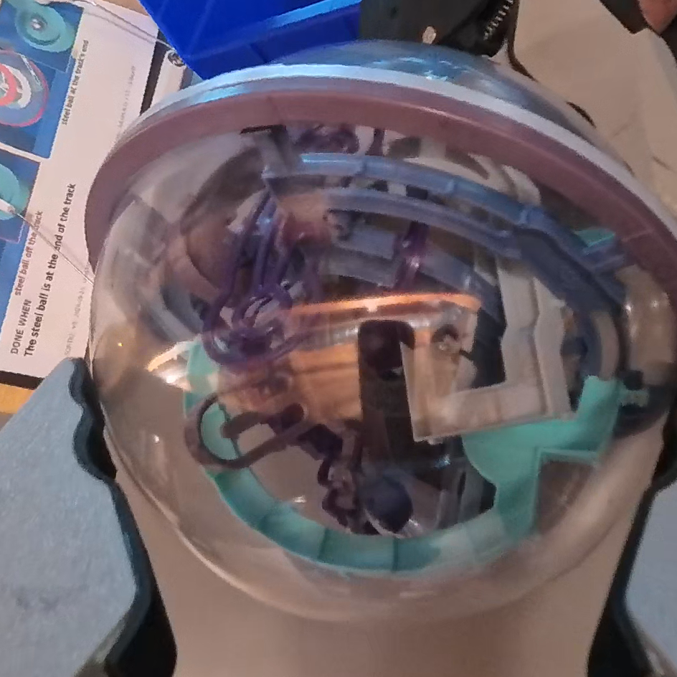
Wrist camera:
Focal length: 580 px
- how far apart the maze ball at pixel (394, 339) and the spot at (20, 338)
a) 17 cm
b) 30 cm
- b)
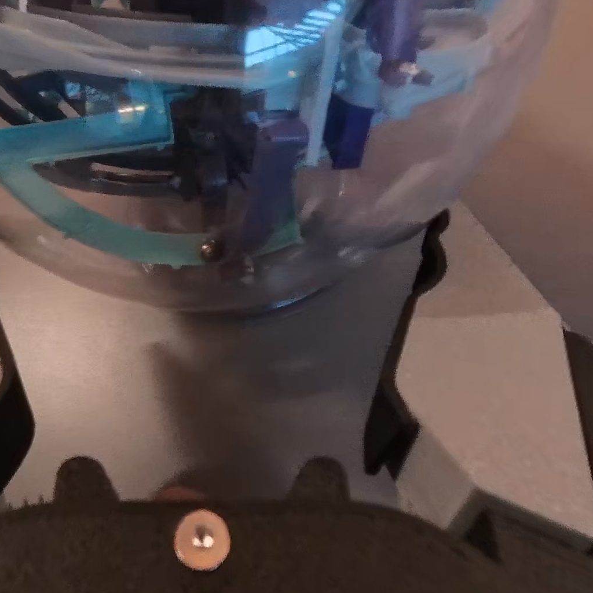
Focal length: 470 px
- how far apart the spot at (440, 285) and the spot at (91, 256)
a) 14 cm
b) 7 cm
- b)
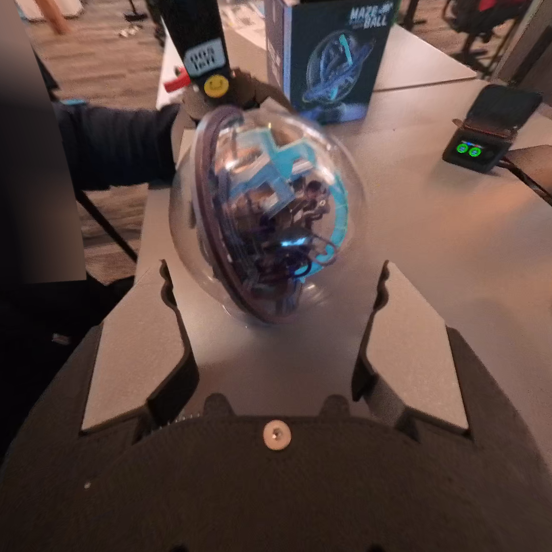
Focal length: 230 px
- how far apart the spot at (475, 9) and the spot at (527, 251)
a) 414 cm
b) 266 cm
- b)
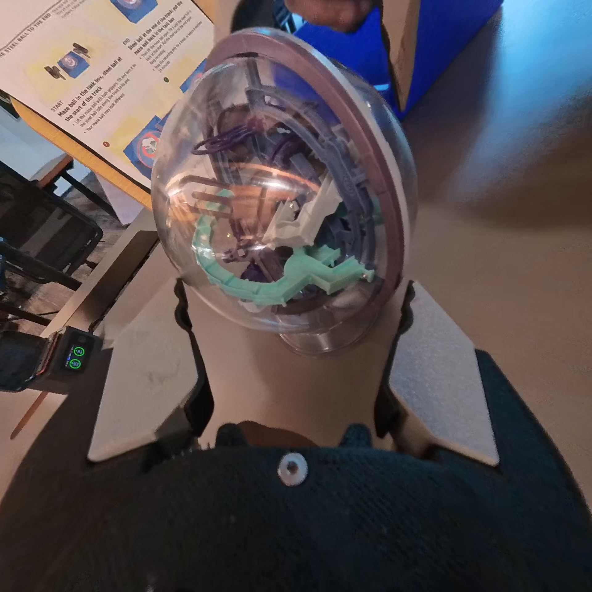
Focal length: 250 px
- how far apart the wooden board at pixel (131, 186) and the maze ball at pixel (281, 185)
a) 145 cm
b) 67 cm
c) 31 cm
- c)
